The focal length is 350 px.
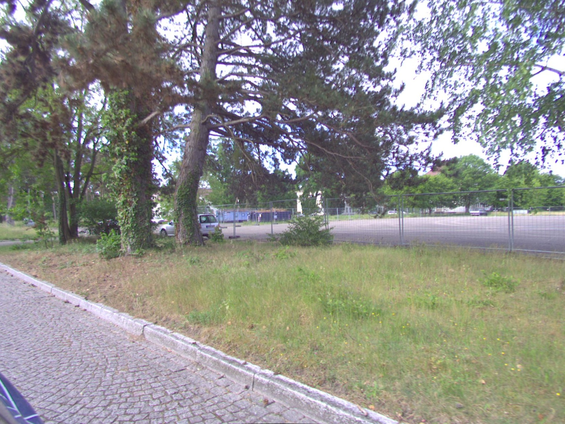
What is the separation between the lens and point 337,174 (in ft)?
40.2

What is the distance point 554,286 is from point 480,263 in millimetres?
2195

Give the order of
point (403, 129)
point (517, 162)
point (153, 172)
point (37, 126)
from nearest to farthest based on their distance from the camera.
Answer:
point (517, 162)
point (403, 129)
point (153, 172)
point (37, 126)

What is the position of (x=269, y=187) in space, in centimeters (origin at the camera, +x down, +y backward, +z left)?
(-121, -1789, 65)

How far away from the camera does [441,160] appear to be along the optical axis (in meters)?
9.46

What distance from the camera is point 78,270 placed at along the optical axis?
8.90m

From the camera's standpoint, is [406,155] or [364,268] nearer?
[364,268]

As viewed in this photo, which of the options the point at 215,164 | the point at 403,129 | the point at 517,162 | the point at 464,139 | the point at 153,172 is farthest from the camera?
the point at 215,164

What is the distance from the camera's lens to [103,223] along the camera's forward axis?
17559 millimetres

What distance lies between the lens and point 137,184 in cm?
965

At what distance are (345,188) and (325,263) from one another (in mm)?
5514

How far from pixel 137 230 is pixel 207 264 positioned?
268 cm

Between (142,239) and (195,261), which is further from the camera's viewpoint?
(142,239)

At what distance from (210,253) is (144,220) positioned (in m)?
2.05

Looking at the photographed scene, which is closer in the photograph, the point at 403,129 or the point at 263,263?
the point at 263,263

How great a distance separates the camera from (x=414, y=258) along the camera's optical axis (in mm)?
8857

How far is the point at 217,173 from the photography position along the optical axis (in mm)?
19165

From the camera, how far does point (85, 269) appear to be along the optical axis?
8.83 metres

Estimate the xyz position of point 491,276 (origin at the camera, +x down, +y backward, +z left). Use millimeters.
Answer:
(1031, -5854, -3461)

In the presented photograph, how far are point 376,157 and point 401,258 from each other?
9.89 feet

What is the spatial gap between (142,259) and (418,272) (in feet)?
22.1

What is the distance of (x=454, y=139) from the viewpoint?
7864 mm

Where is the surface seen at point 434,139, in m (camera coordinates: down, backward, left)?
(-1.73, -8.68, -3.74)
